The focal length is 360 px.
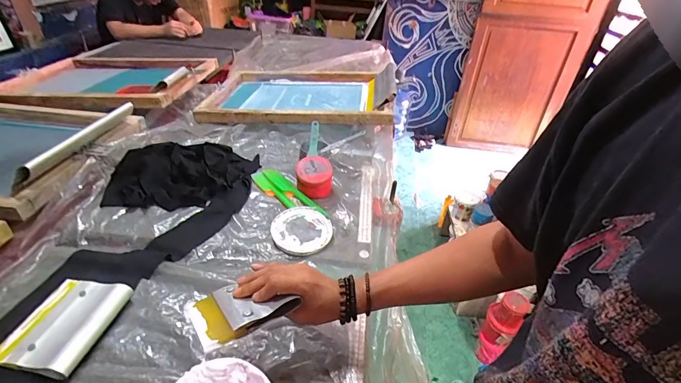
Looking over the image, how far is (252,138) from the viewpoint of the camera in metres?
1.159

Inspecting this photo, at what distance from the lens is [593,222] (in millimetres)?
239

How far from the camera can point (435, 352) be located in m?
1.536

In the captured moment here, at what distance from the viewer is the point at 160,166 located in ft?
3.180

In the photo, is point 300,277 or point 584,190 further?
point 300,277

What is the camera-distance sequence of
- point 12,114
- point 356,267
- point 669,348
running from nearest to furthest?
point 669,348 < point 356,267 < point 12,114

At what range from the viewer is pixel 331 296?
50.2cm

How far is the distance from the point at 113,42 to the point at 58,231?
1941 millimetres

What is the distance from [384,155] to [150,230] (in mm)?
650

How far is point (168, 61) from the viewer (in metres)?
1.602

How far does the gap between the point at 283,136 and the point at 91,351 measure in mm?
794

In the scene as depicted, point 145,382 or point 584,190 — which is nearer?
point 584,190

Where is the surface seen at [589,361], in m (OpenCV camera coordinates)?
(0.139, 0.095, 0.200)

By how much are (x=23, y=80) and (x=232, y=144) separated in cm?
110.1

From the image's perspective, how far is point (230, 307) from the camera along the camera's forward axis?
47.3 centimetres

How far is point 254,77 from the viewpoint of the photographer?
1640 millimetres

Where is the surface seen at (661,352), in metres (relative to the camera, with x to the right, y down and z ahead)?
(0.152, 0.076, 0.169)

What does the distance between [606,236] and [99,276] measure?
0.769m

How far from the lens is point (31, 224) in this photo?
0.774m

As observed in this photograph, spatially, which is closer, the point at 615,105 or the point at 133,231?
the point at 615,105

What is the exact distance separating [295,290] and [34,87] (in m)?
1.744

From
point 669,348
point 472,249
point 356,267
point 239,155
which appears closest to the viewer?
point 669,348

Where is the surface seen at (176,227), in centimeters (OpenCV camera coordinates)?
(-37.0, 8.2, 80.5)
